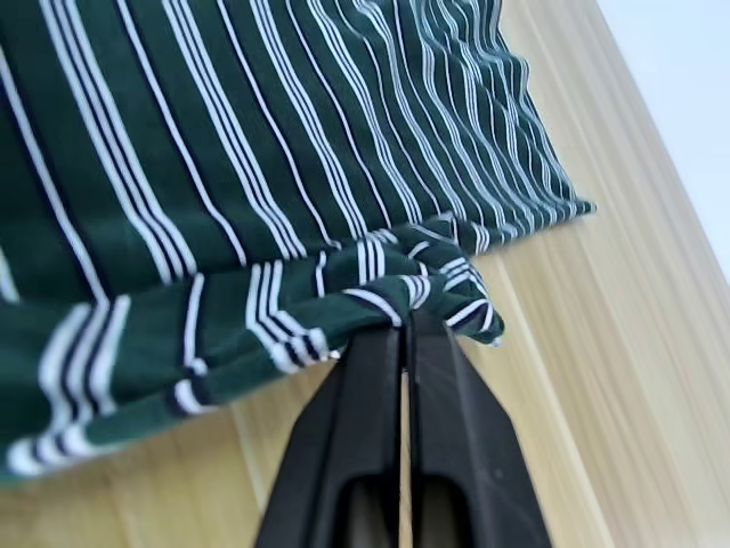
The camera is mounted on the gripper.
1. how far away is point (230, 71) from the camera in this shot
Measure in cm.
~15.5 centimetres.
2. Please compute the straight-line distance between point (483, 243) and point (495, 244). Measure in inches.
~0.6 inches.
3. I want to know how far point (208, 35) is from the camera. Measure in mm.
~151 millimetres.
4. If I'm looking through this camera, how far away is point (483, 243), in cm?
~21.8 centimetres.
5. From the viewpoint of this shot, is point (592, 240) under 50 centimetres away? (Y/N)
Y.
